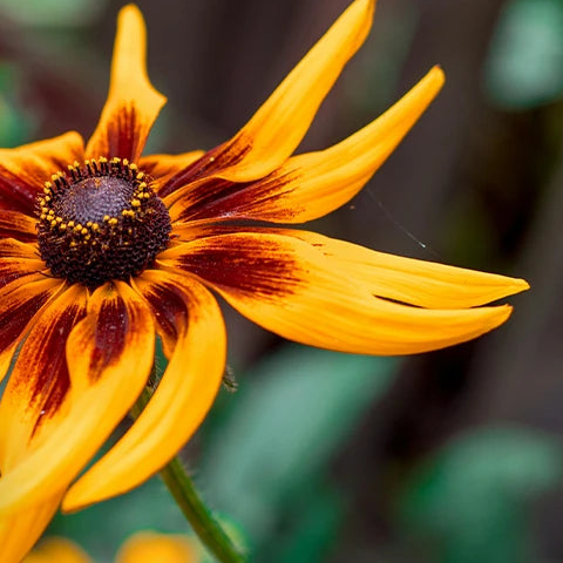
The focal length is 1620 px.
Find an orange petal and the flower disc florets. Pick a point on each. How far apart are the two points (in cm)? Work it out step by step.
Orange petal: pixel (319, 296), depth ≈ 20.3 cm
Flower disc florets: pixel (101, 222), depth ≈ 22.1 cm
Gap in the image plane ≈ 2.9 cm
Depth gap = 22.1 - 20.3 = 1.8 cm
Distance = √(gap in the image plane² + depth gap²) = √(2.9² + 1.8²) = 3.4 cm
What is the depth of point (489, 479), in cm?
40.8
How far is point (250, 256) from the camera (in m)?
0.215
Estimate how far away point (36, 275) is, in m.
0.227
